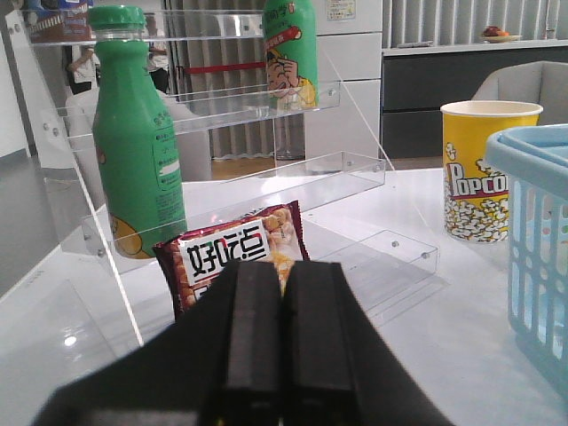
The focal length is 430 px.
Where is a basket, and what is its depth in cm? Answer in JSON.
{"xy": [537, 232], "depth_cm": 33.5}
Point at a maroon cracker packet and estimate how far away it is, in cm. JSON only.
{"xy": [232, 253], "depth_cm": 36.8}
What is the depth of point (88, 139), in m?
0.404
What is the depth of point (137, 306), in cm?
49.4
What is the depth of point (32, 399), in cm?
36.5
